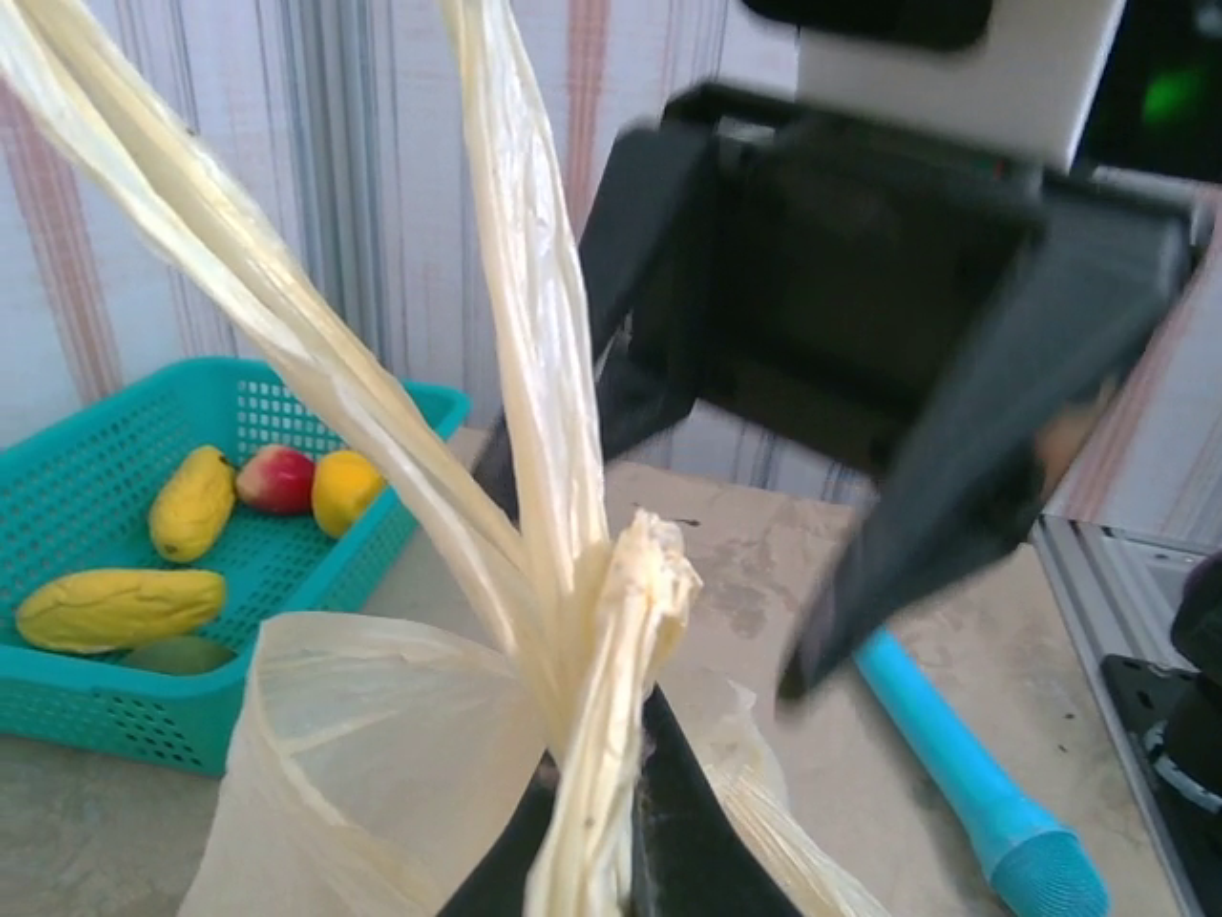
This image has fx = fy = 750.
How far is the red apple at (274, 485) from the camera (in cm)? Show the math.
Real span ≈ 5.5 cm
Opposite edges: (272, 512), (279, 445)
Span in the image = √((279 − 272)² + (512 − 445)²) = 67 px
Depth = focal length × real span ÷ span in the image = 750 × 5.5 ÷ 67 = 61.6 cm
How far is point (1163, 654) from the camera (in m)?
0.552
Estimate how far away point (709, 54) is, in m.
0.637
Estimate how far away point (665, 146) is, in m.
0.140
